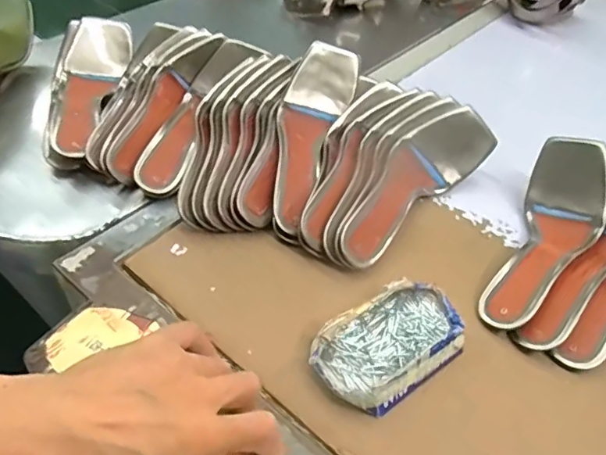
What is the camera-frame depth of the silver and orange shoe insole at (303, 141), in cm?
55.0
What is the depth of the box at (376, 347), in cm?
42.4
